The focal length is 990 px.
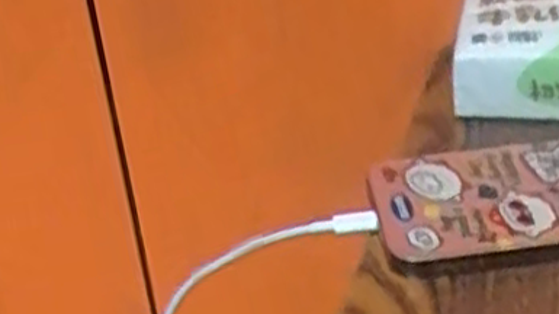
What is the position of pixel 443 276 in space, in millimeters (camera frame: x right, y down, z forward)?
(58, 42, 350)

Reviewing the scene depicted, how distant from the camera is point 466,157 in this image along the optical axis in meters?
0.40

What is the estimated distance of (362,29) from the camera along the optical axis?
20.60 inches

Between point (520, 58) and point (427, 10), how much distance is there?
149mm

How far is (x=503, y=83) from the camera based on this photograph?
16.37 inches

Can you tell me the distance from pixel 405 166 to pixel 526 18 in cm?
9.2

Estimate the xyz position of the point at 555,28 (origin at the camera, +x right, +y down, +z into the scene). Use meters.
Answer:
(0.117, -0.054, 0.416)

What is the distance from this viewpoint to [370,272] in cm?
35.5

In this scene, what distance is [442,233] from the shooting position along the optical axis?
0.36 m

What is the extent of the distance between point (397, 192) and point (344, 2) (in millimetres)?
143

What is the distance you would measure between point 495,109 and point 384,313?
0.12 meters

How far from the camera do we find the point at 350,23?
1.669ft

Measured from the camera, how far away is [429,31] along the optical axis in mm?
574

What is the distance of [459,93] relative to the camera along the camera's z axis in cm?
42.4

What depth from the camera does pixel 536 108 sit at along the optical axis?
0.42 metres

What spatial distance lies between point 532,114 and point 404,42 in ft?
0.52

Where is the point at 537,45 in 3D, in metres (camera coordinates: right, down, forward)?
(0.108, -0.047, 0.413)
